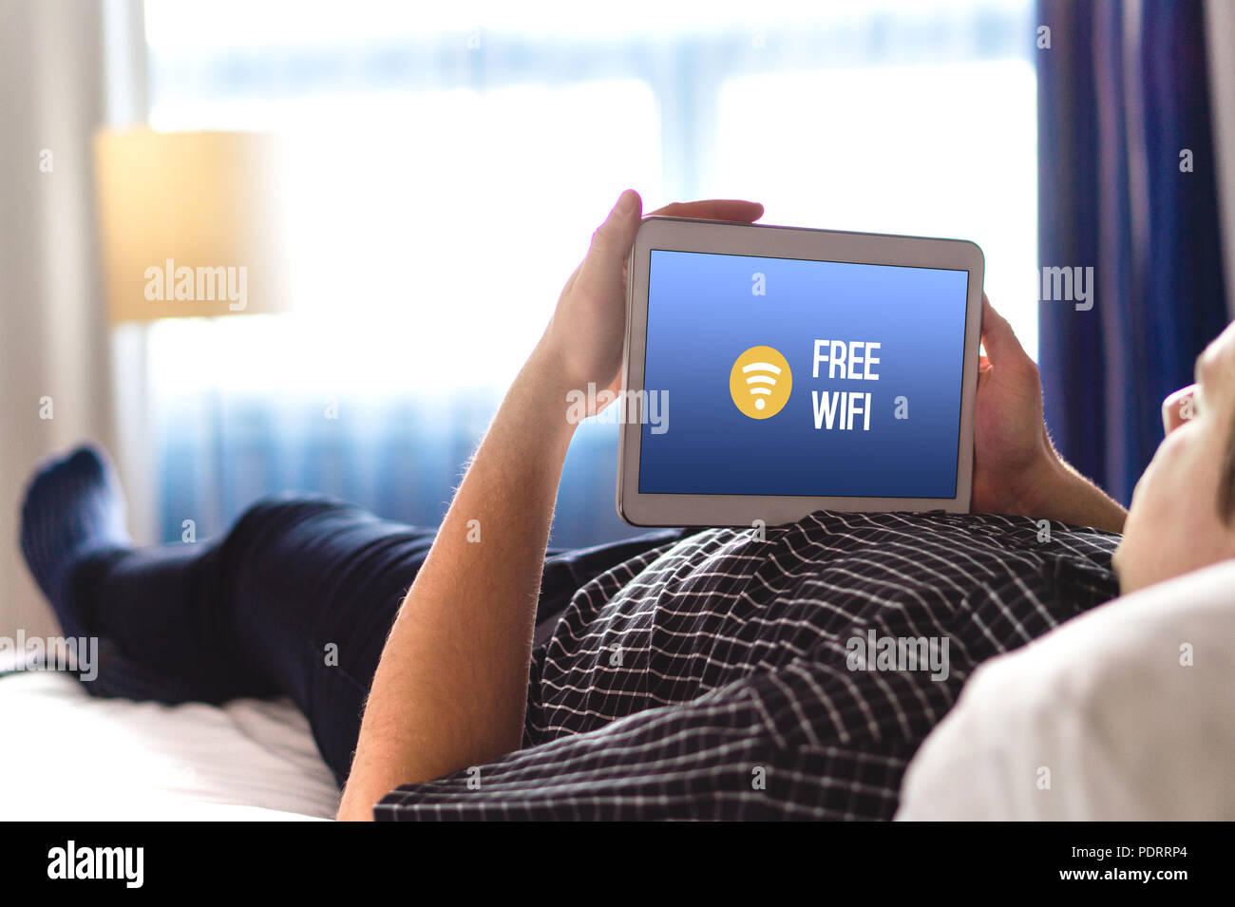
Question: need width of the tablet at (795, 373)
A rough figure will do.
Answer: 10 inches

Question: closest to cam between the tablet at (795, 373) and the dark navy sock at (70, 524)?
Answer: The tablet is nearer.

